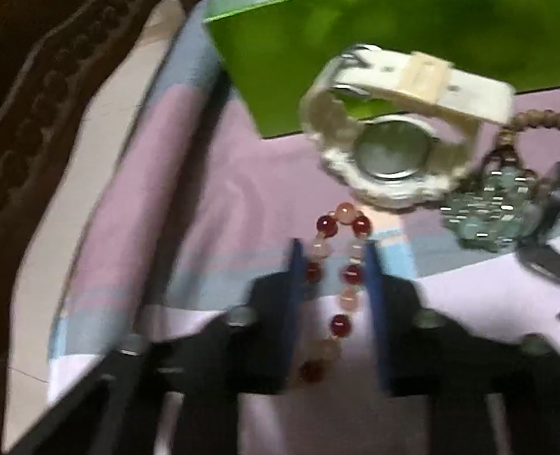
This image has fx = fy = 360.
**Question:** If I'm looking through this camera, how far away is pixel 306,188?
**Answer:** Approximately 15.7 centimetres

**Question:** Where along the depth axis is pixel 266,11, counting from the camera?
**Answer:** Approximately 11.8 centimetres

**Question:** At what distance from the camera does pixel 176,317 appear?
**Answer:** Approximately 14.1 centimetres

